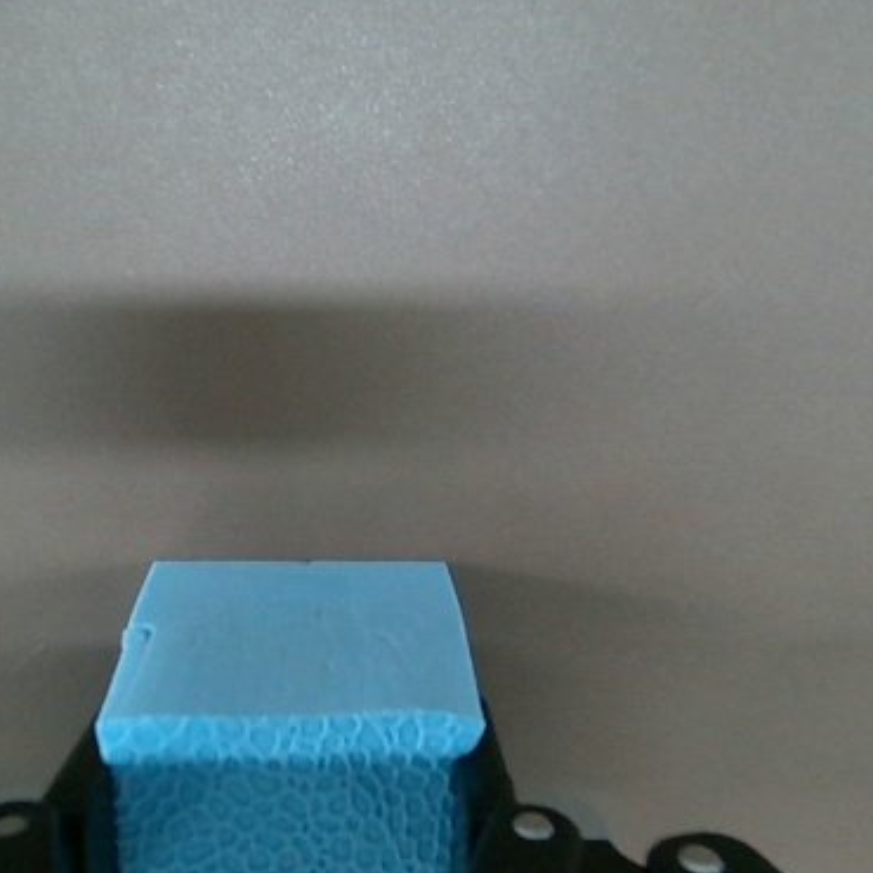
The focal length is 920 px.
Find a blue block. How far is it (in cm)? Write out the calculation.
Position in the image: (289, 718)
Opposite edges: (104, 757), (461, 757)
Apparent size = 461 − 104 = 357 px
Physical size ≈ 5.1 cm
Distance from the camera = focal length × physical size / apparent size = 920 × 5.1 / 357 = 13.1 cm
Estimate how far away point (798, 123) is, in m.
0.167
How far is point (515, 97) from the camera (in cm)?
16.4
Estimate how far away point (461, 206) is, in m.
0.167
